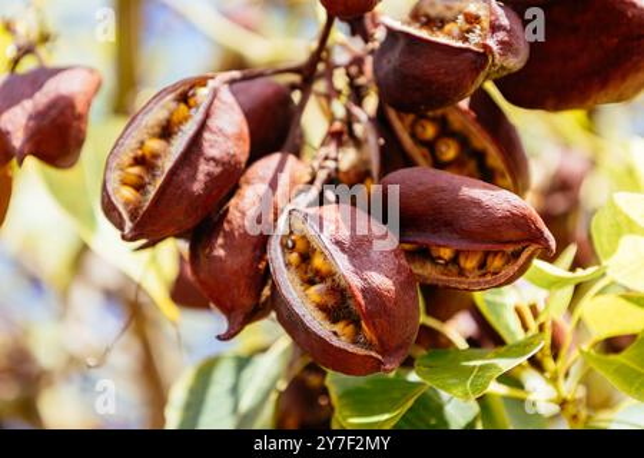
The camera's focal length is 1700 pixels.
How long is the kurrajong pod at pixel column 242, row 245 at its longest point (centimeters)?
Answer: Approximately 6.1 centimeters.
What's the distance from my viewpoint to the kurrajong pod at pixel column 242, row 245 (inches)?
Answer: Approximately 21.1 inches.
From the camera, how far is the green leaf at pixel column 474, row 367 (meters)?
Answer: Approximately 0.549 meters.
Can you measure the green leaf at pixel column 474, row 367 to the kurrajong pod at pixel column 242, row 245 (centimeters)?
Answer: Approximately 8.5 centimeters.
